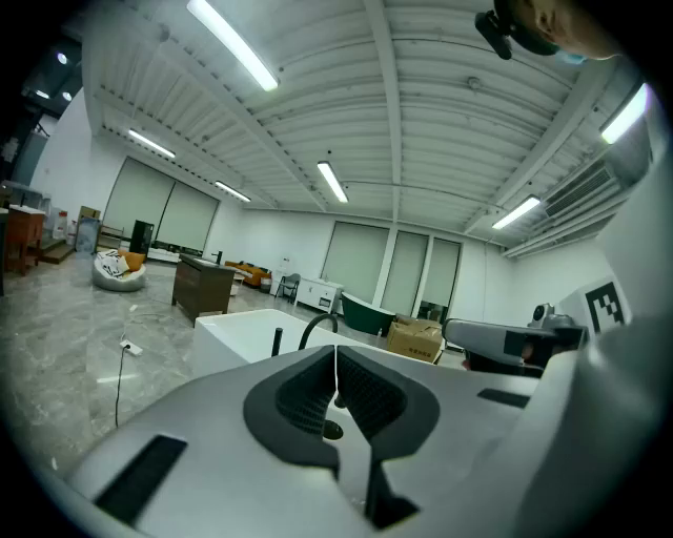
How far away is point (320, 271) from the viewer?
14.484 ft

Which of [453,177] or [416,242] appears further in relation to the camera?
[416,242]

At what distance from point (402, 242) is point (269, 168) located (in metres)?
3.637

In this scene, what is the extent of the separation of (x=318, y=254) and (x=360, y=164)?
2667mm

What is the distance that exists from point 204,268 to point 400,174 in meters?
2.936

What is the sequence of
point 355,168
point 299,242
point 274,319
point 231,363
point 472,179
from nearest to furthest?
1. point 231,363
2. point 274,319
3. point 472,179
4. point 355,168
5. point 299,242

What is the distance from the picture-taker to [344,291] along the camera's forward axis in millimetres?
4212

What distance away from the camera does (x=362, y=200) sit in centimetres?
367.1

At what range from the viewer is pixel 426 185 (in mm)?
2397

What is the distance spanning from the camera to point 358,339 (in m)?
2.748

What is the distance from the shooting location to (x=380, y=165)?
2299 millimetres

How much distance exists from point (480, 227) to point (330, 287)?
3.844m

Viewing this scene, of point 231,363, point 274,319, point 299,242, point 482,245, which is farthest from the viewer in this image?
point 299,242

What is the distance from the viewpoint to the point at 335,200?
158.29 inches

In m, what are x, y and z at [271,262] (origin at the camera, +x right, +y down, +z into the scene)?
(-2.047, -0.218, 4.916)

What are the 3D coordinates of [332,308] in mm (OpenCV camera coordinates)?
(-64, 940, 3711)

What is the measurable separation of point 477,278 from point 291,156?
4886mm

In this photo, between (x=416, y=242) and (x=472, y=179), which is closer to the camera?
(x=472, y=179)

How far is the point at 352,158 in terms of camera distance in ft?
7.510

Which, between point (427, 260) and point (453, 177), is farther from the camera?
point (427, 260)

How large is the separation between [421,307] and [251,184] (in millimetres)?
5569

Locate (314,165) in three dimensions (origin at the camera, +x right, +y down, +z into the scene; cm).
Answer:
(-38.9, -196.6, 269.5)

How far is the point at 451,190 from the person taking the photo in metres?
2.254
